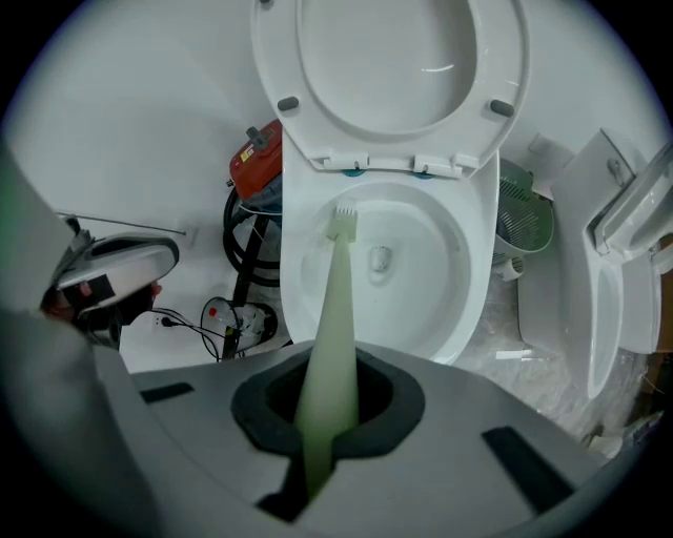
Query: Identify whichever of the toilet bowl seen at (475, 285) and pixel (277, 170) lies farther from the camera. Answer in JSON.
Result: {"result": "pixel (277, 170)"}
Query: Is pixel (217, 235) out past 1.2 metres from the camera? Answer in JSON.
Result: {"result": false}
